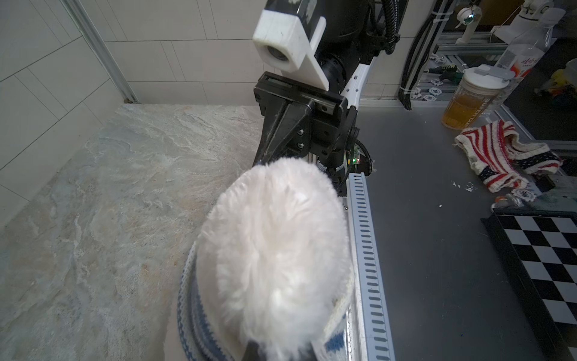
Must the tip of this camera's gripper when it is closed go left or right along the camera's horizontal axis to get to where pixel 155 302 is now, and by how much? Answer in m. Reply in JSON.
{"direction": "left", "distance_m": 0.222}

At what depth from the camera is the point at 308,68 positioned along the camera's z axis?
0.17 meters

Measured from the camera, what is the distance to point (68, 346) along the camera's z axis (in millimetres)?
336

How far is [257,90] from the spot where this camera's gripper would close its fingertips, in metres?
0.20

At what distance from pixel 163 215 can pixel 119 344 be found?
23.0 cm

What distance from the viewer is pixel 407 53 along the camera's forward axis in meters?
0.59

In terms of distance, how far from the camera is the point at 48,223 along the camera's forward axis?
47.8 cm

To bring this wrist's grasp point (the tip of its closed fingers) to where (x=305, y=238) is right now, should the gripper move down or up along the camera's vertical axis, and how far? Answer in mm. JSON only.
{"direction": "up", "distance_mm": 36}

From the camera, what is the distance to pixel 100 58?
0.69 metres

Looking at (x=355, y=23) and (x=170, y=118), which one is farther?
(x=170, y=118)

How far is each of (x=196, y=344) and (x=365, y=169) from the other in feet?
1.71

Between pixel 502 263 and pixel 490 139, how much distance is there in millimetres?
298

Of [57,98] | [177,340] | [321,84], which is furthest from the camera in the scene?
[57,98]

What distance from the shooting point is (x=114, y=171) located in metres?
0.56

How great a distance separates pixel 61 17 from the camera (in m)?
0.58

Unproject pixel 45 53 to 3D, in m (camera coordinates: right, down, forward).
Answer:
(-0.637, -0.359, 0.554)

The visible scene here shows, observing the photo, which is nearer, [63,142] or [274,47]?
[274,47]

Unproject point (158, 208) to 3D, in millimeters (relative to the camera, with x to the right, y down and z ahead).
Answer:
(-287, 37, 485)

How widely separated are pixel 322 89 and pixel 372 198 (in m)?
0.34

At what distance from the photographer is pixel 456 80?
724 millimetres

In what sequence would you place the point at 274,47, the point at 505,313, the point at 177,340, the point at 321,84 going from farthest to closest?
the point at 505,313 → the point at 321,84 → the point at 274,47 → the point at 177,340

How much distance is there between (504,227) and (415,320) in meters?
0.24

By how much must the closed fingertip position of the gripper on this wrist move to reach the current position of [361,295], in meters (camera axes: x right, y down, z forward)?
(0.147, 0.119, 0.260)

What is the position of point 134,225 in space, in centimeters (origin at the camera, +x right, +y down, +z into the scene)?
(-32.9, 7.1, 46.2)

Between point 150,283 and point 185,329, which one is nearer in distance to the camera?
point 185,329

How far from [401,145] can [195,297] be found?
0.63 metres

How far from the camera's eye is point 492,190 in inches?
17.94
